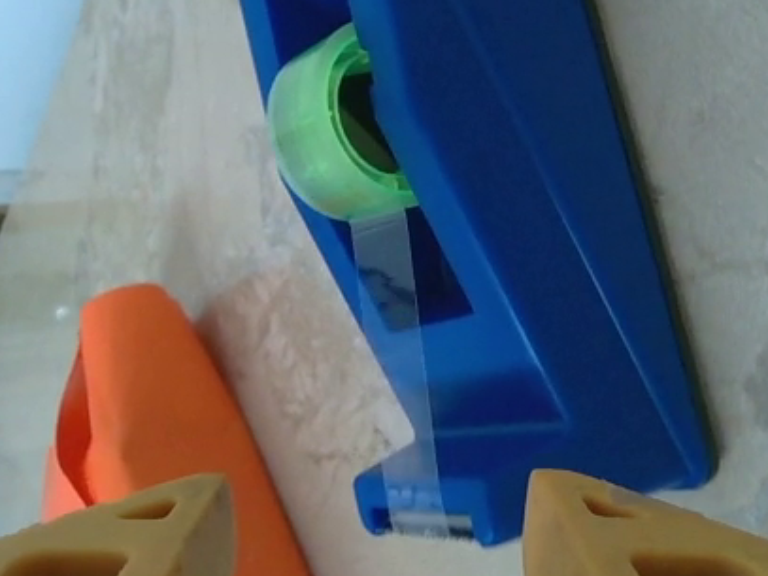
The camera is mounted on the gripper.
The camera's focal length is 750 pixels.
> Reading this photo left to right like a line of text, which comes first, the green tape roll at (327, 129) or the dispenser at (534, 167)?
The green tape roll.
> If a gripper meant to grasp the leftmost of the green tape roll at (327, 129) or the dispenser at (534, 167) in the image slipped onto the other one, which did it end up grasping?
The dispenser.
